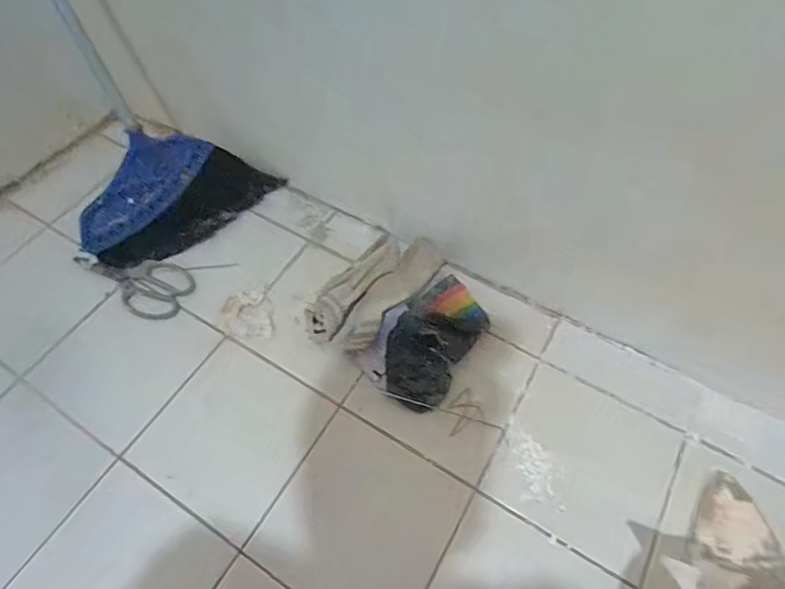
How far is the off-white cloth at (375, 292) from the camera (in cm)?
72.5
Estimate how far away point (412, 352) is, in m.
0.654
